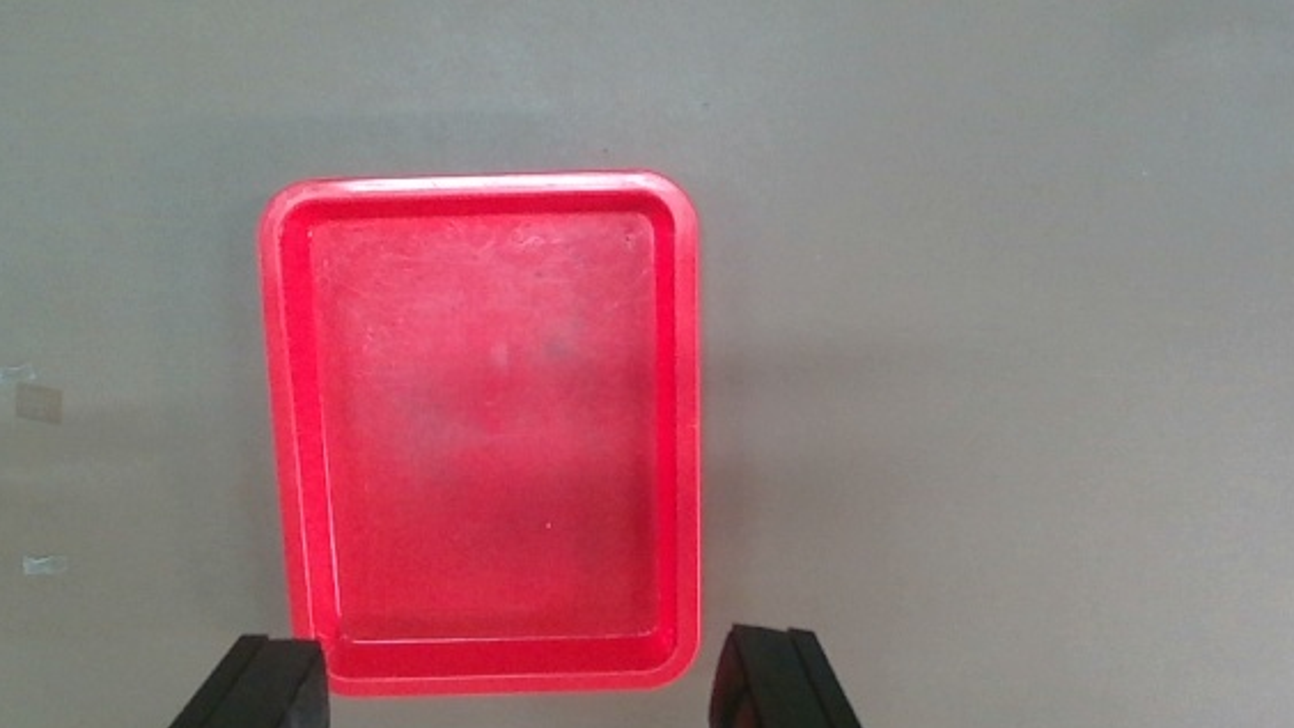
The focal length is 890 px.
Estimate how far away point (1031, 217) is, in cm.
56.0
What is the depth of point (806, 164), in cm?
55.4
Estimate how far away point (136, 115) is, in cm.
54.8
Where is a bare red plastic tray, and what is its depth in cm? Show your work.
Position in the image: (482, 364)
Edge pixels: (476, 178), (489, 690)
Apparent size = sqrt((489 - 476)^2 + (690 - 178)^2) = 512 px
Actual size: about 32.9 cm
Distance = focal length * actual size / apparent size = 890 * 32.9 / 512 = 57.2 cm
